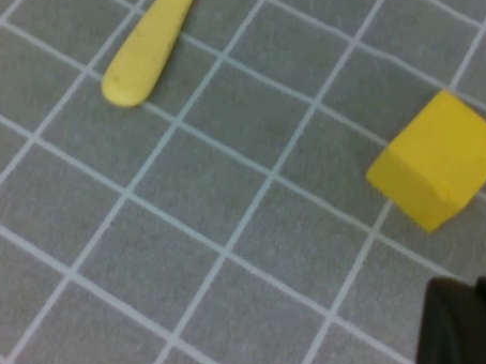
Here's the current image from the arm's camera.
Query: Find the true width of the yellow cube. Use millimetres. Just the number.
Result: 47
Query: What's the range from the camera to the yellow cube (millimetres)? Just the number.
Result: 237
